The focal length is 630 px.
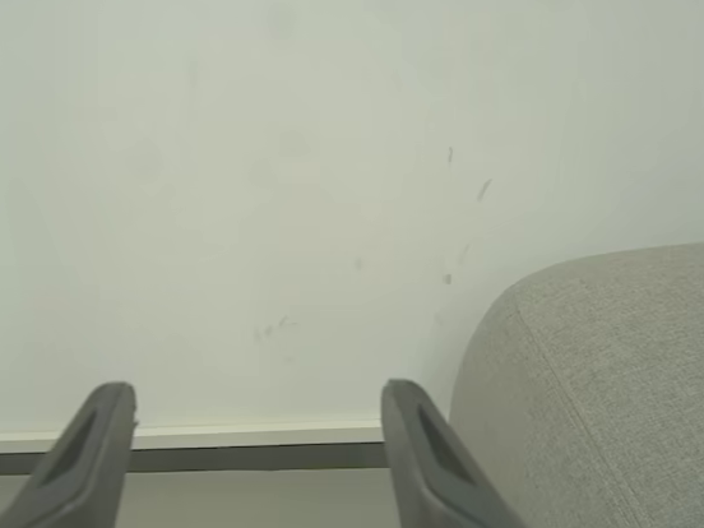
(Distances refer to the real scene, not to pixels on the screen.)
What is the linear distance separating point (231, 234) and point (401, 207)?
0.170m

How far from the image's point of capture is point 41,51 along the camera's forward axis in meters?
0.567

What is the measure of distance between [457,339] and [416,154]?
0.657 feet

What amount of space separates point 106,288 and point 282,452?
28.6 cm

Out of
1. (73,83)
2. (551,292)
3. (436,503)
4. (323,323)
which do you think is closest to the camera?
(436,503)

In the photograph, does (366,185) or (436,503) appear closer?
(436,503)

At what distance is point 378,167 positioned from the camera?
2.003 ft

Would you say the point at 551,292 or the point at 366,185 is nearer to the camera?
the point at 551,292

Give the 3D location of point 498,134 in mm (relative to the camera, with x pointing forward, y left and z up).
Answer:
(603, -129, 113)

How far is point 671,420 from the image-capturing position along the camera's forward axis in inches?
12.27

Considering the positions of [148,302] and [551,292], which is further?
[148,302]

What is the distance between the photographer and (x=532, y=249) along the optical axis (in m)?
0.641

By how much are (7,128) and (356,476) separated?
53.7 centimetres

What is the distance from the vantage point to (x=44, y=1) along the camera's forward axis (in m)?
0.553

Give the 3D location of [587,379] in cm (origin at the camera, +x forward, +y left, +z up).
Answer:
(36.5, -13.5, -6.7)

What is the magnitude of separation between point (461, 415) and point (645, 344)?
16.8cm

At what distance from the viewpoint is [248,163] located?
60.7 cm

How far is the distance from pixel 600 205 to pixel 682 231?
87mm

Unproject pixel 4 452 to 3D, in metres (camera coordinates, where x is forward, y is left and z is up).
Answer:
(0.713, 0.443, -0.234)

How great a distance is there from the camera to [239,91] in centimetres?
58.5

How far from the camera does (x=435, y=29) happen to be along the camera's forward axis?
0.571 metres

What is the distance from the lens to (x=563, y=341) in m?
0.403

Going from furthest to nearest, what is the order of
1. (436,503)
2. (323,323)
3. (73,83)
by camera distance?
(323,323), (73,83), (436,503)
